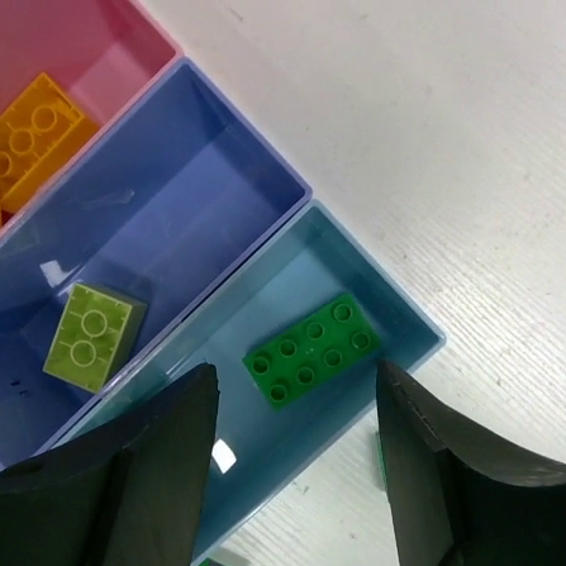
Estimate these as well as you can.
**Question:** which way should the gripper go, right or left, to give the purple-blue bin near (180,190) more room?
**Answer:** Right

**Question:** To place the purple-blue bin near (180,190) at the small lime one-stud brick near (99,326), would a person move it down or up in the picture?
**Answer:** Down

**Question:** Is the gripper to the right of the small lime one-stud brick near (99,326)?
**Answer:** Yes

